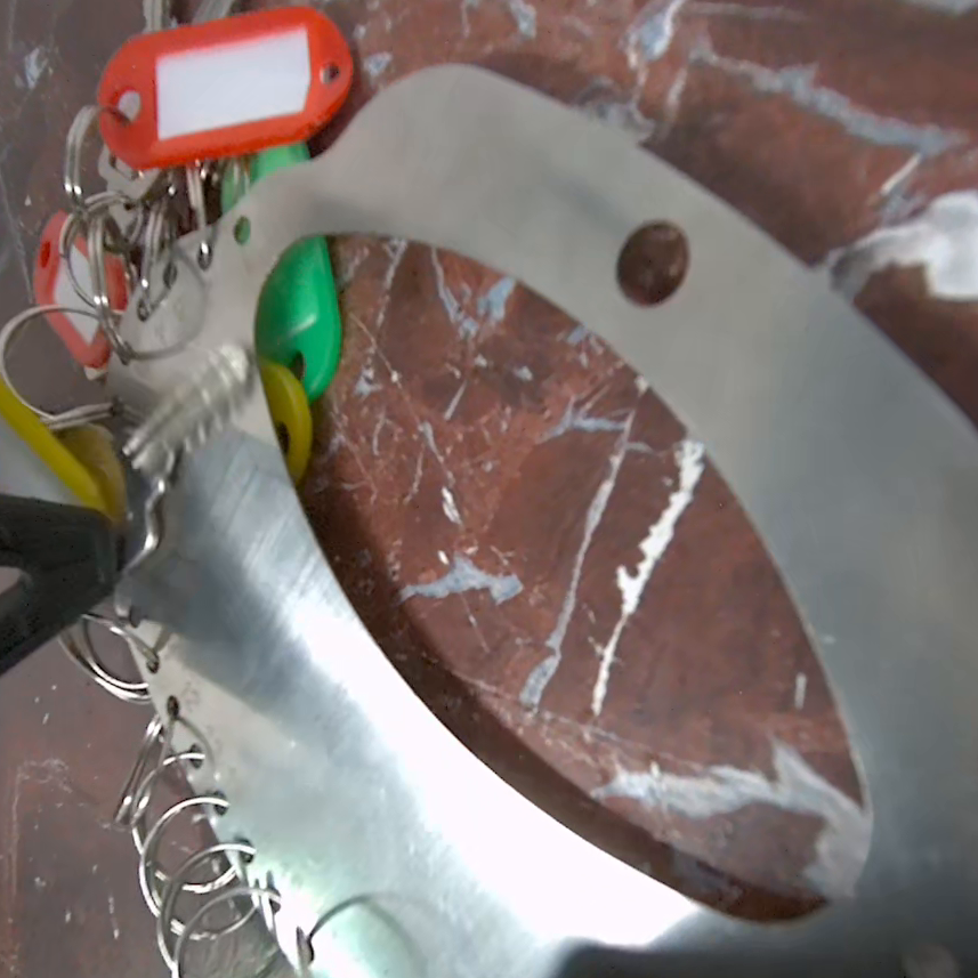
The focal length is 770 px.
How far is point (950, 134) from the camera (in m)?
0.08
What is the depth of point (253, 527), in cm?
12.9
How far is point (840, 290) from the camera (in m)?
0.09
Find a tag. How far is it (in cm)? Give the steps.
Position in the image: (220, 89)
Edges: (212, 22), (237, 154)
Apparent size = √((237 - 212)² + (154 - 22)²) = 134 px
Real size ≈ 2.4 cm
Depth = focal length × real size / apparent size = 770 × 2.4 / 134 = 13.8 cm
